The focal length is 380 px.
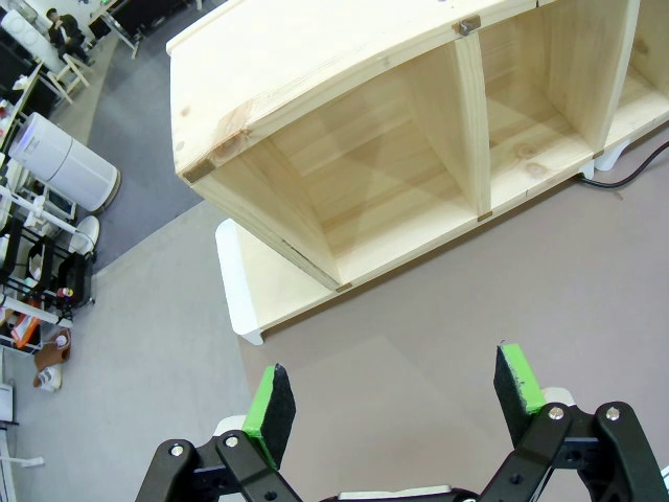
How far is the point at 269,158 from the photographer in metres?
0.401

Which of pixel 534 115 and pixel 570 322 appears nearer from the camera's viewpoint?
pixel 570 322

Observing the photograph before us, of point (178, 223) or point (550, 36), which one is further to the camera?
point (178, 223)

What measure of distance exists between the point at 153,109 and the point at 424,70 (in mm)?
2732

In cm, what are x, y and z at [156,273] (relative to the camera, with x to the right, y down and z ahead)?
(-91.2, 8.7, 179.3)

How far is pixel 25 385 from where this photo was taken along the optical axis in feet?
6.605

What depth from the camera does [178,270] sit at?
1736mm

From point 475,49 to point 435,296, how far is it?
32.5cm

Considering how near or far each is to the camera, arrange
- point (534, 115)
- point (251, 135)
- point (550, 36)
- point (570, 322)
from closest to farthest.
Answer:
point (251, 135) < point (550, 36) < point (570, 322) < point (534, 115)

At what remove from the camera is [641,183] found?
40.8cm

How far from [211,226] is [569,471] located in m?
1.709

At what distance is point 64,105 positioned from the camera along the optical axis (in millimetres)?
3638

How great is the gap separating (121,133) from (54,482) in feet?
8.423

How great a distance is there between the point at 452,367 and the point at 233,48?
0.410m

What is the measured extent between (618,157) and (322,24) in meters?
0.475

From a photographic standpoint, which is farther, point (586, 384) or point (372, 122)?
point (372, 122)

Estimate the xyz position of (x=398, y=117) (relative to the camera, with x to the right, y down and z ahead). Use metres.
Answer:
(0.088, -0.190, 0.489)

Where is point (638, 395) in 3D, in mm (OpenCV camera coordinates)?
(365, 168, 327)

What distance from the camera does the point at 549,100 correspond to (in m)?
0.432

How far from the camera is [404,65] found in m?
0.402

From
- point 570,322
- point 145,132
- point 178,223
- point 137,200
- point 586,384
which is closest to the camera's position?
point 586,384

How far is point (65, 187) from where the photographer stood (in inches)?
75.51

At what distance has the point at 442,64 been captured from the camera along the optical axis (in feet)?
0.827
